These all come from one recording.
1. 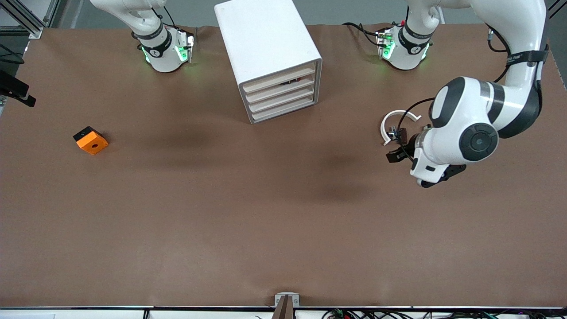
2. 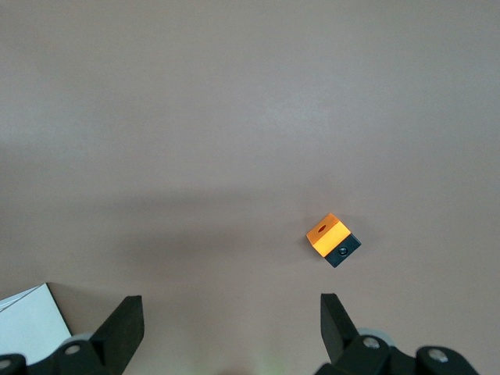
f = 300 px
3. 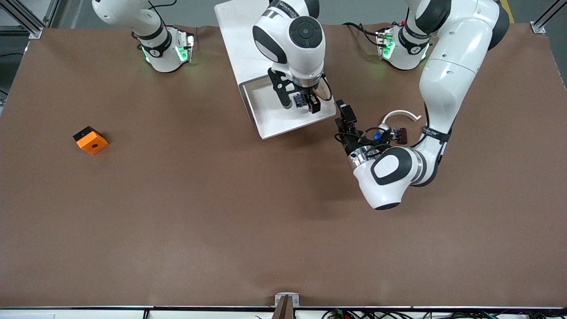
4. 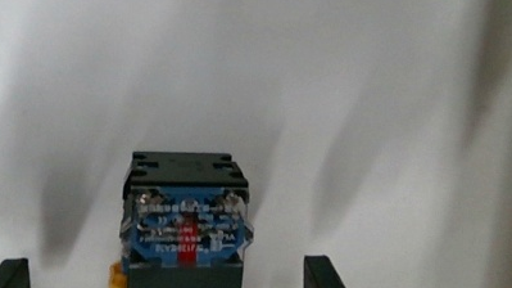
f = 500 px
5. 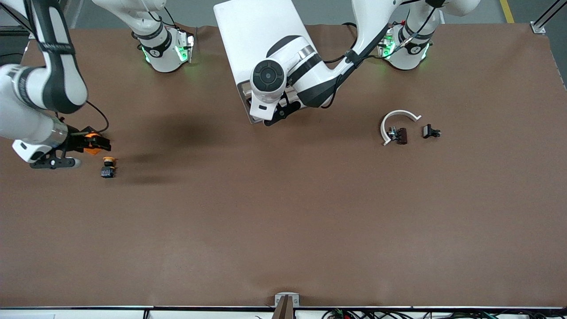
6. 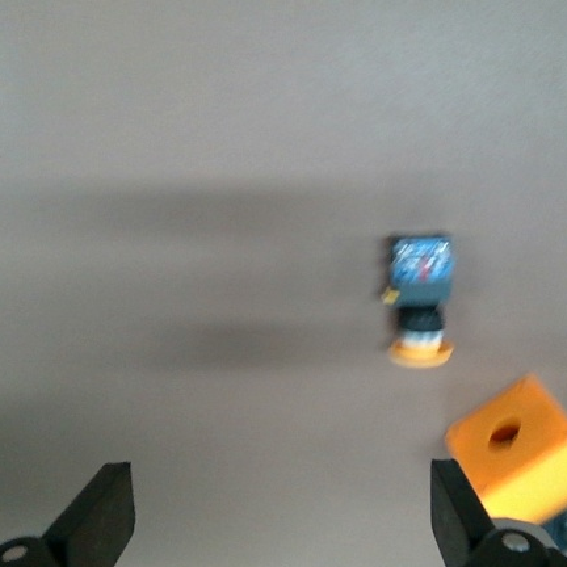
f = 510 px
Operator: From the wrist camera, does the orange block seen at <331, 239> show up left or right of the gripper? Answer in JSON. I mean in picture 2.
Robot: {"estimate": "right"}
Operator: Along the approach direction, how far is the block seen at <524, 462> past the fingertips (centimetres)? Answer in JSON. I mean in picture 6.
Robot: {"estimate_cm": 11.2}
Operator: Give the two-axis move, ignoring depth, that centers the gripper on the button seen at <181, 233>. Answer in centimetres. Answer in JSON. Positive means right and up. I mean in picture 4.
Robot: {"right_cm": 0.5, "up_cm": 1.3}
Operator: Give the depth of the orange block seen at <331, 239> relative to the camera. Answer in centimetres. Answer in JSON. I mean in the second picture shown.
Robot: {"estimate_cm": 57.0}
